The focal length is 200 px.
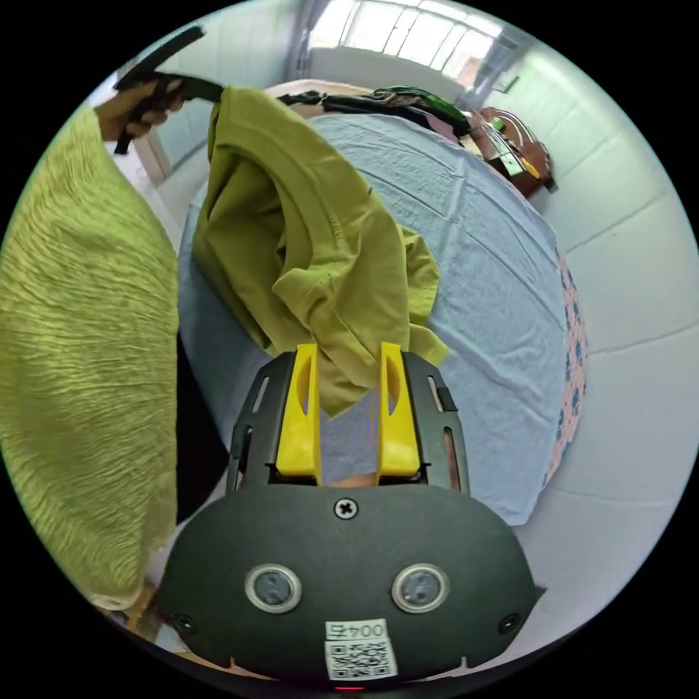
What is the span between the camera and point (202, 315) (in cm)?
24.2

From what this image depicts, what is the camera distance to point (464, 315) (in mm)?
335

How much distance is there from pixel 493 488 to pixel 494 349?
0.28 metres

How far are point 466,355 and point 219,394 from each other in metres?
0.39

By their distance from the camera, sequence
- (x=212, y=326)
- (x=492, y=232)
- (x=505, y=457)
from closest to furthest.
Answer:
(x=212, y=326)
(x=505, y=457)
(x=492, y=232)

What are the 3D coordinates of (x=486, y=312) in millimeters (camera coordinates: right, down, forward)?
(274, -88, 352)

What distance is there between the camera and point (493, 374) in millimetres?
333

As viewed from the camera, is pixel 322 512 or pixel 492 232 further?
pixel 492 232

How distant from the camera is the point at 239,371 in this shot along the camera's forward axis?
0.806 feet

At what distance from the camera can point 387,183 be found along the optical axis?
1.152ft

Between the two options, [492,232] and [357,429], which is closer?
[357,429]

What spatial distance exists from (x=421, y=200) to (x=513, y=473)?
0.64 m

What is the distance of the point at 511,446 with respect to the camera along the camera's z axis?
32.5 centimetres

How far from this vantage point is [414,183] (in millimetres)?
371

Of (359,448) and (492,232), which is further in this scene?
(492,232)

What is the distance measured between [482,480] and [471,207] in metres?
0.66

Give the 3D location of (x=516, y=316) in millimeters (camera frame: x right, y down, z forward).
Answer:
(388, -92, 378)

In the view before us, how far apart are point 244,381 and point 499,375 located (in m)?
0.44

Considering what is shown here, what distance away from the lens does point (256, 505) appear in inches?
1.74

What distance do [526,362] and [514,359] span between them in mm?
53

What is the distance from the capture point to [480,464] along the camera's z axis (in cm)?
30.2

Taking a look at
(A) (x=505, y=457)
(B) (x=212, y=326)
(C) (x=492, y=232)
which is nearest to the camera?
(B) (x=212, y=326)

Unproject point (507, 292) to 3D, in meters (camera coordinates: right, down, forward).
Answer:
(0.366, -0.148, 0.381)
